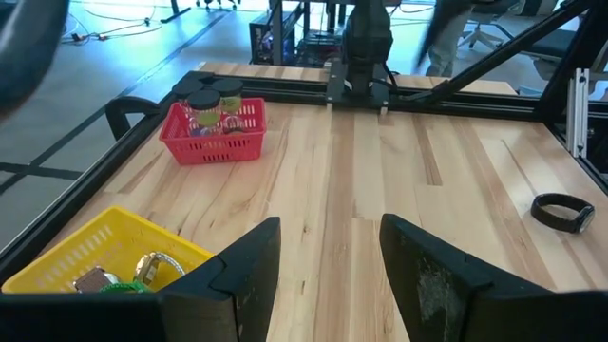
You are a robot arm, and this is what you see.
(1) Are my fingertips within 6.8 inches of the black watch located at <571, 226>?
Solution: no
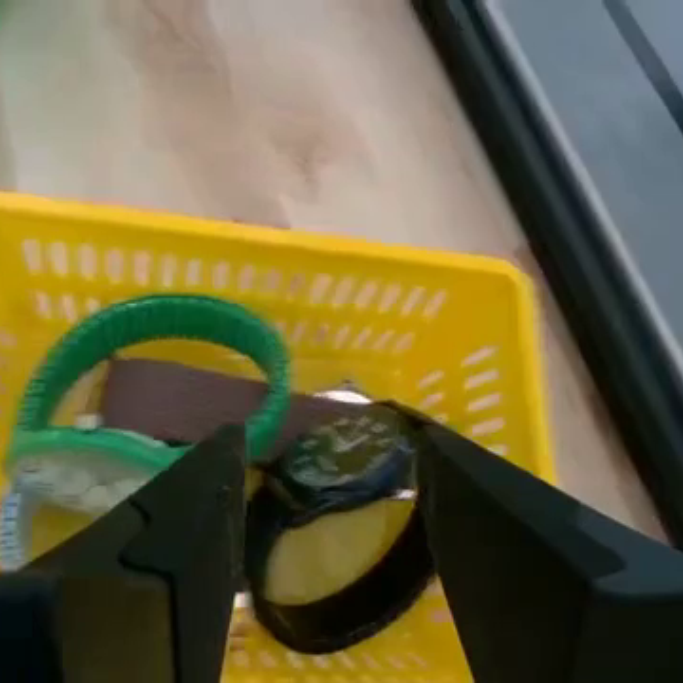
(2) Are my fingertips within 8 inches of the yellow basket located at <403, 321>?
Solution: yes
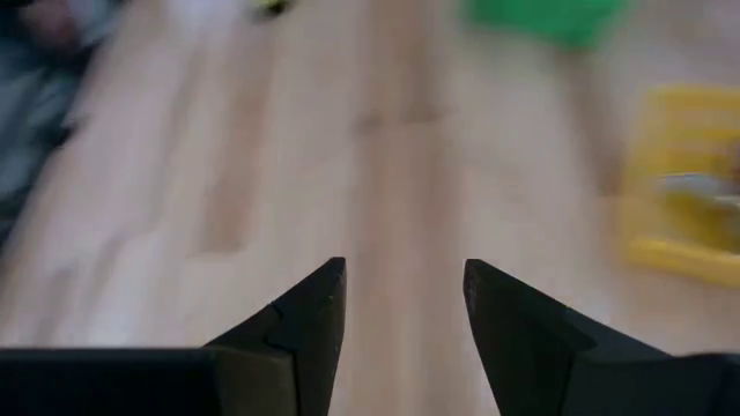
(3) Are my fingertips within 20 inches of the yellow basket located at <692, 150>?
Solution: yes
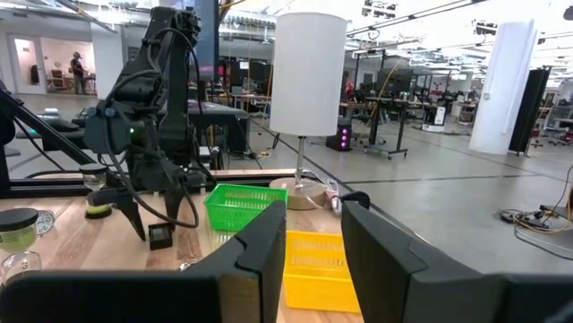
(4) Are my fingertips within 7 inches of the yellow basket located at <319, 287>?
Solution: no
